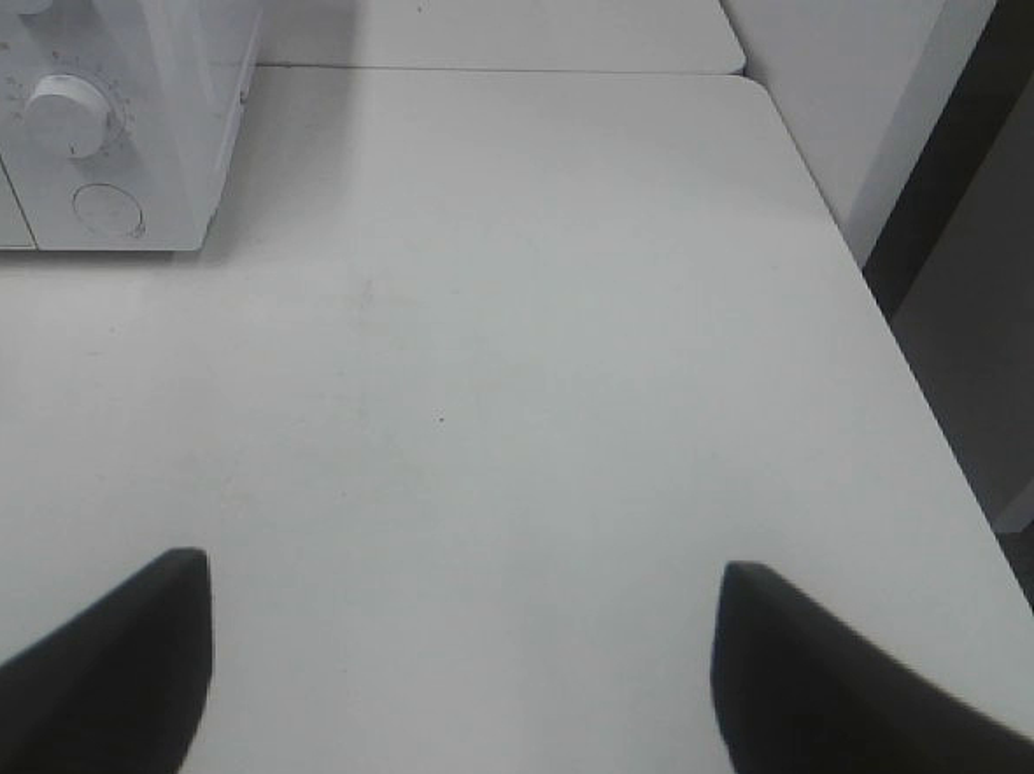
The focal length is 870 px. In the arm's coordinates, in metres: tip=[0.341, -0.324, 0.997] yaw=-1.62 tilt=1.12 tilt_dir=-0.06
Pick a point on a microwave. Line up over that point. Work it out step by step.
Microwave: at (177, 104)
Going straight down, the gripper lands: below the image
Offset right in the image ≈ -0.139 m
Offset up in the image ≈ 0.352 m
Image right, in the arm's axes = (cos(yaw), sin(yaw)) = (cos(-1.62), sin(-1.62)) = (-0.049, -0.999)
Image up, in the arm's axes = (-sin(yaw), cos(yaw)) = (0.999, -0.049)
Move = offset right * image right + offset up * image up = -0.139 * (-0.049, -0.999) + 0.352 * (0.999, -0.049) = (0.358, 0.122) m
Target = tip + move = (0.341, -0.324) + (0.358, 0.122) = (0.699, -0.202) m
Length of the move = sqrt(0.358^2 + 0.122^2) = 0.378 m
Lined up to begin with (within 0.02 m)? 0.378 >= 0.02, so no
